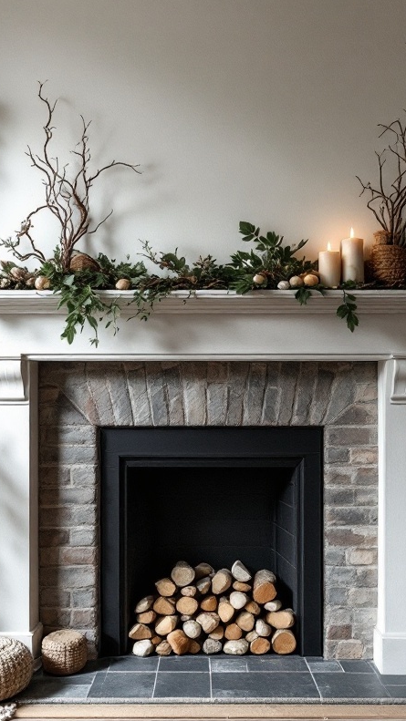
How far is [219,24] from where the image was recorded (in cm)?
251

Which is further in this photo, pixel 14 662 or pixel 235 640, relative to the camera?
pixel 235 640

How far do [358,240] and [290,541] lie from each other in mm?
1198

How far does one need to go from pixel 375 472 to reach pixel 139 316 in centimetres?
106

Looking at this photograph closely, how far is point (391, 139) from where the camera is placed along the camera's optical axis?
8.32 feet

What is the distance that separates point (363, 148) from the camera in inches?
99.9

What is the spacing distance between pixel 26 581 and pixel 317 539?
42.9 inches

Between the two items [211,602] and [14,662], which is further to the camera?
[211,602]

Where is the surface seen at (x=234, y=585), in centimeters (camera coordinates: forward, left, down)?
(280, -13, 92)

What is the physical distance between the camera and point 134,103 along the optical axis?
8.30 ft

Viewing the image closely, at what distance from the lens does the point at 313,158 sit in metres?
2.54

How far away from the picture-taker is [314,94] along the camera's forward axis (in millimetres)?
2527

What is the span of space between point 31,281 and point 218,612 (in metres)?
1.49

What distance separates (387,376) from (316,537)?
665 mm

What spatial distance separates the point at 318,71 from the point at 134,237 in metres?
0.92

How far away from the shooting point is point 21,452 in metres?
2.51

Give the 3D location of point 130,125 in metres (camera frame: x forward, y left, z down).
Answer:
(2.53, 0.27, -0.88)

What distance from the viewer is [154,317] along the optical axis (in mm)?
2454

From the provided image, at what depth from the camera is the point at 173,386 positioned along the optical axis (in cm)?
256

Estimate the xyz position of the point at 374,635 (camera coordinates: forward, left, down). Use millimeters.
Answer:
(2573, -640, 1027)
